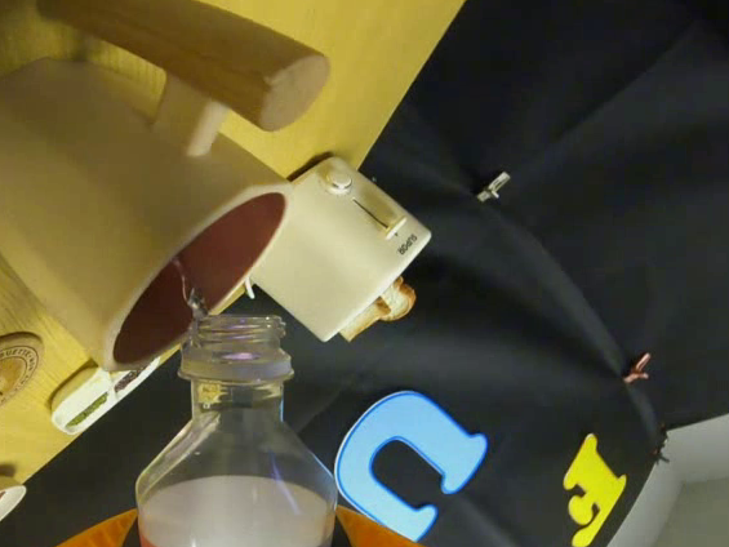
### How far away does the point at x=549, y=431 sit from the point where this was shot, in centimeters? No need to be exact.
97cm

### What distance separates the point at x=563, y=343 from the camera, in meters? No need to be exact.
1.13m

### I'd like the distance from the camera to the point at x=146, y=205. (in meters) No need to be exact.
0.08m

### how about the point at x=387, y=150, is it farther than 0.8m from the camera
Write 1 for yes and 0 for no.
1

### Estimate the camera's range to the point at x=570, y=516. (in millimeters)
891mm

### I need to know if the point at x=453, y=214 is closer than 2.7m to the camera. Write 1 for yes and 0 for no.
1

